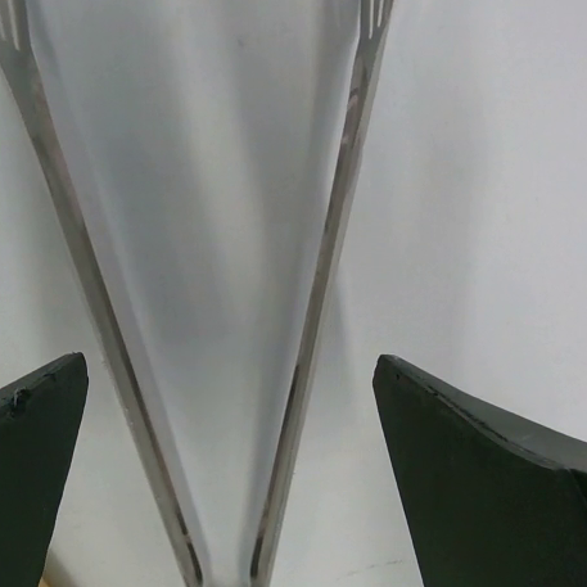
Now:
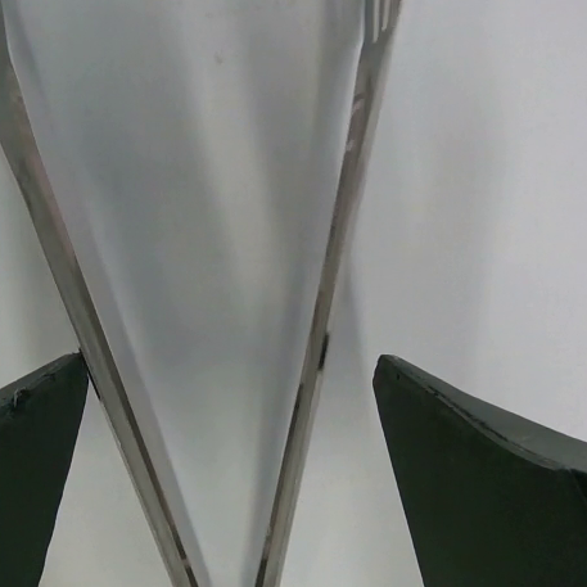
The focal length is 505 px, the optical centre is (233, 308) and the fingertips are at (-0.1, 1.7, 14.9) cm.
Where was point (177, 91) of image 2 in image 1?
[185, 86]
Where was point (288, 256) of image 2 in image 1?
[284, 250]
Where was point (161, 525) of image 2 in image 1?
[164, 498]
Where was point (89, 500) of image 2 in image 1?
[101, 475]
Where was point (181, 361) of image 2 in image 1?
[186, 344]
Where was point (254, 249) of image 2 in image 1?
[254, 243]
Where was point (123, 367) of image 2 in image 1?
[132, 349]
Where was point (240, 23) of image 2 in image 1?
[245, 20]
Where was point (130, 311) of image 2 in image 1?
[140, 296]
